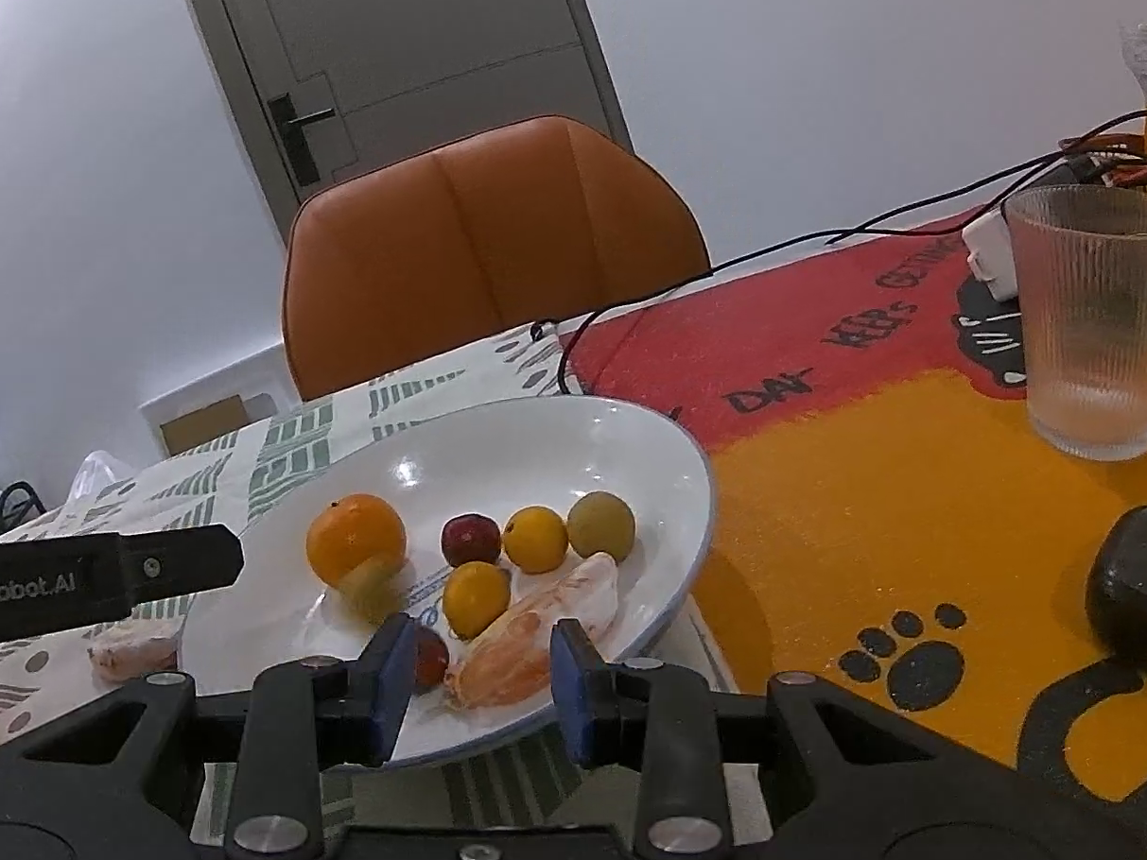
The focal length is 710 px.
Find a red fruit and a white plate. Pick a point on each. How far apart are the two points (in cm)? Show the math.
Red fruit: at (470, 539), depth: about 27.5 cm
White plate: at (650, 444), depth: about 26.9 cm
Offset across the image: about 7.9 cm
Depth offset = 27.5 - 26.9 = 0.6 cm
Total distance = sqrt(offset across the image^2 + depth offset^2) = sqrt(7.9^2 + 0.6^2) = 7.9 cm
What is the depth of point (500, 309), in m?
0.822
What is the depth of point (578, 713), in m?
0.098
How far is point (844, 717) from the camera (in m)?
0.078
